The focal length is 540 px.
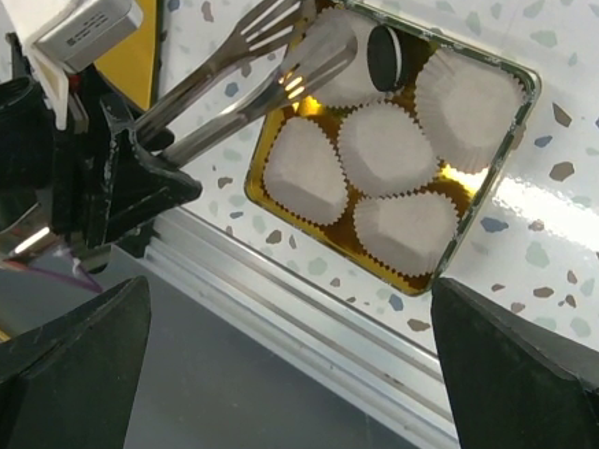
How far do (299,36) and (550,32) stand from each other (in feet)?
0.566

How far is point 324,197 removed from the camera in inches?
17.65

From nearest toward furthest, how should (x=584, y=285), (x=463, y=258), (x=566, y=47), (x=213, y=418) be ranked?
(x=566, y=47)
(x=584, y=285)
(x=463, y=258)
(x=213, y=418)

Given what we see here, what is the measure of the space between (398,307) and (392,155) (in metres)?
0.138

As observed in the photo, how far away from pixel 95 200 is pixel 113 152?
0.106ft

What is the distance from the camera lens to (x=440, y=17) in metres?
0.386

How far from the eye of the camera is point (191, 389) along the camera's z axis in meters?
0.612

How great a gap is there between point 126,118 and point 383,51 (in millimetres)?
197

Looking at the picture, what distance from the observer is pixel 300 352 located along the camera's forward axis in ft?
1.712

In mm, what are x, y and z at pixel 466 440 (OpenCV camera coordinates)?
(37, 48, 119)

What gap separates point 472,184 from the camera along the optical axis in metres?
0.373

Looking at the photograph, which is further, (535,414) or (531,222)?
(531,222)

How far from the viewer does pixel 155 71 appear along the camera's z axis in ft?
1.728

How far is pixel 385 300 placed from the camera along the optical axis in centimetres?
46.4

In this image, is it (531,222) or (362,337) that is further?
(362,337)

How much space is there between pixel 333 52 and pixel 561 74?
0.160 metres

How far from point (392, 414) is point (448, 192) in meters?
0.220

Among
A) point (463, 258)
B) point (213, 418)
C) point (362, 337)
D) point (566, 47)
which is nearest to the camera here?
point (566, 47)

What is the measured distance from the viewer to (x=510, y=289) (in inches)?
16.09

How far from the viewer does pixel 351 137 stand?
0.416 metres

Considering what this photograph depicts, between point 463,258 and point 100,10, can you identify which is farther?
point 463,258

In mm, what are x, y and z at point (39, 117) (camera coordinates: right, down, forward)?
(-125, -51, 255)

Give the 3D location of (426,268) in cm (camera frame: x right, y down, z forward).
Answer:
(9.6, 3.4, 40.9)
